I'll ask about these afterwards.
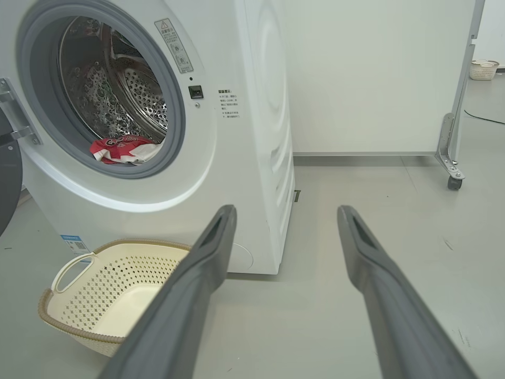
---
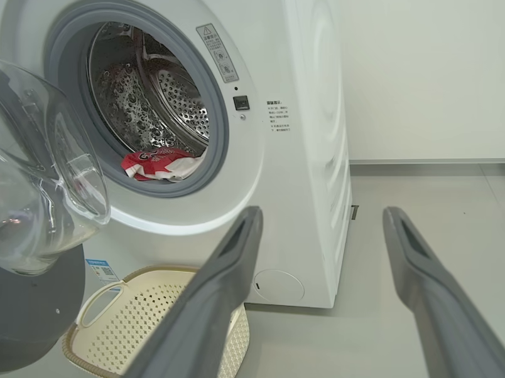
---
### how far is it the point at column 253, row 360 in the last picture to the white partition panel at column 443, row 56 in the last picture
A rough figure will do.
The distance is about 88 cm.

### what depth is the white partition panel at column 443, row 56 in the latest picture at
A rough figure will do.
It's about 78 cm away.

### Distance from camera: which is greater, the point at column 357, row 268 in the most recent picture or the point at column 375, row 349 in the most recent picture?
The point at column 357, row 268 in the most recent picture.

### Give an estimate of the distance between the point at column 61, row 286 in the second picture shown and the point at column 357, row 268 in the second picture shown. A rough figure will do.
Somewhere around 57 cm.

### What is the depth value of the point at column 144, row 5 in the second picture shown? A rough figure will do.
The depth is 44 cm.

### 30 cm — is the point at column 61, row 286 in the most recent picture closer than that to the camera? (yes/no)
No

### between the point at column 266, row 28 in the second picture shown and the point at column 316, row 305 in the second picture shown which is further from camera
The point at column 316, row 305 in the second picture shown, it's more distant.

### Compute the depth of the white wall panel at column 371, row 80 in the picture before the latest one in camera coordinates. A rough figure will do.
Looks like 85 cm.

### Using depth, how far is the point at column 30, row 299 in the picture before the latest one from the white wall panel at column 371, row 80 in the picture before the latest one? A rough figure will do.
Somewhere around 120 cm.

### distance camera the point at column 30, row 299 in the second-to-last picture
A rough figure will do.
Close to 71 cm.

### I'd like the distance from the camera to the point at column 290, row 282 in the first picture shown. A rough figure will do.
It's 61 cm away.

